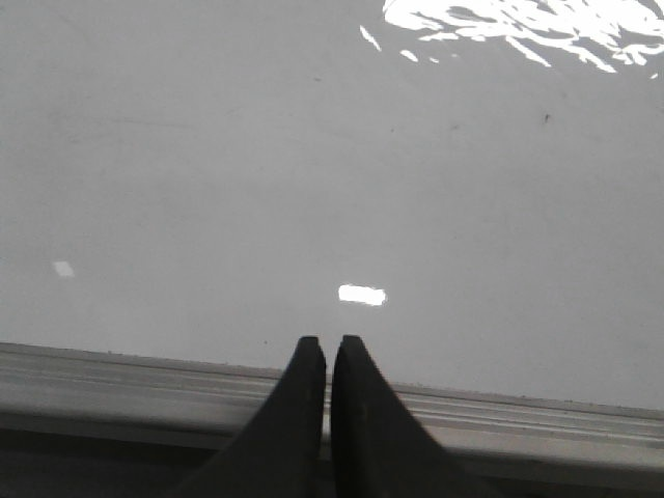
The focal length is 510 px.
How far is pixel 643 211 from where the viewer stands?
17.4 centimetres

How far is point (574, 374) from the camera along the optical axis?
17.1 centimetres

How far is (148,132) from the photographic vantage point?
170mm

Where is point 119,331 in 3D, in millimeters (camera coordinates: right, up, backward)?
(-69, -33, -166)

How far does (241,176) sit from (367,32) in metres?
0.065

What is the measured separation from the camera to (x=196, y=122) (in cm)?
17.1

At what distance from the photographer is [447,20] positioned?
176 mm

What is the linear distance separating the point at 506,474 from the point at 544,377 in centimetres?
3.3

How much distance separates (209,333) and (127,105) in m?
0.080

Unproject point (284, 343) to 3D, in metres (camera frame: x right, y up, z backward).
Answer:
(-0.016, -0.038, -0.168)

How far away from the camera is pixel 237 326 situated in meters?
0.168

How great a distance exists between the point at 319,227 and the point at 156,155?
59mm

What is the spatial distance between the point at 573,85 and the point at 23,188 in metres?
0.186

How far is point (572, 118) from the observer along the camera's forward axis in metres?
0.175

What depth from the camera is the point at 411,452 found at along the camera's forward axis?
0.072 m

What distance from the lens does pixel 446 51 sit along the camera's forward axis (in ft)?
0.574

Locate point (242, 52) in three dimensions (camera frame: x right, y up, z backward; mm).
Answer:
(-30, 59, -173)

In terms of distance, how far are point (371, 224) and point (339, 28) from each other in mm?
67
